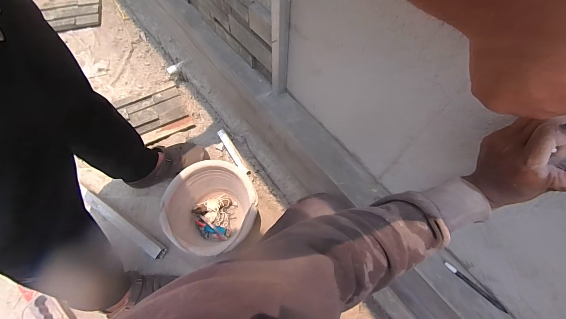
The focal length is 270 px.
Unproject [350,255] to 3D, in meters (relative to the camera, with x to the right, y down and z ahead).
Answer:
(0.077, 0.109, 0.312)

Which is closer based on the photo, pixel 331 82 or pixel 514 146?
pixel 514 146

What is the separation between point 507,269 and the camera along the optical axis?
48.4cm

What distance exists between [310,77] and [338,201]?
0.31 meters

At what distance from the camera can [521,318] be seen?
519 mm

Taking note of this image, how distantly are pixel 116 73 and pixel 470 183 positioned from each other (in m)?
1.29

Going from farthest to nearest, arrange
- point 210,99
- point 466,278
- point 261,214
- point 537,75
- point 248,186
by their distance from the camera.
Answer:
1. point 210,99
2. point 261,214
3. point 248,186
4. point 466,278
5. point 537,75

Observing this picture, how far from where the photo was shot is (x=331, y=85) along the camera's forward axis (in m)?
0.62

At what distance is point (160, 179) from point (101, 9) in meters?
0.98

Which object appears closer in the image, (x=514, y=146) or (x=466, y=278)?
(x=514, y=146)

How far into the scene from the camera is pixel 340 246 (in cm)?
31.3

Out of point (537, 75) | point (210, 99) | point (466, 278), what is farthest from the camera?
point (210, 99)

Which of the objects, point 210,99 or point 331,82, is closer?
point 331,82

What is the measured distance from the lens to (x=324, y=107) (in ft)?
2.26

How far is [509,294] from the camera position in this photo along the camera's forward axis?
0.51 m

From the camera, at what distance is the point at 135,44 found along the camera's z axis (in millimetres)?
1221

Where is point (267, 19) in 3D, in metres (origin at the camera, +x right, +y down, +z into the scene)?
(-0.037, -0.323, 0.634)

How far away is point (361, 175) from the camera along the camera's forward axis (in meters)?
0.67

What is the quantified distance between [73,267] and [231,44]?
678 millimetres

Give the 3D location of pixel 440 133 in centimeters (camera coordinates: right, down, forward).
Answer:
(25.4, -4.2, 44.3)

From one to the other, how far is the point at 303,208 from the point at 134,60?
1.05 metres

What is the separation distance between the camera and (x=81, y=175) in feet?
2.99

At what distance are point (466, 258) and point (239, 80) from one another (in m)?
0.70
